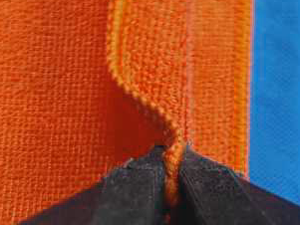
<question>Tell me if the surface at (289,117) is nearer to the camera than 20 inches. Return a boolean.</question>
<answer>true</answer>
<question>The surface at (85,200) and the surface at (8,111): which is further from the camera? Answer in a sentence.</question>
<answer>Depth comparison of the surface at (85,200) and the surface at (8,111): the farther is the surface at (8,111).</answer>
<question>In this picture, how far from the camera is the surface at (10,21) (inches)? A rough figure will do. Answer in a sentence.</question>
<answer>The range from the camera to the surface at (10,21) is 8 inches.</answer>
<question>How far off is the surface at (11,142) from whoever took this picture (inches)? A rough figure will do. Answer in a sentence.</question>
<answer>The estimated depth of the surface at (11,142) from the camera is 7 inches.</answer>
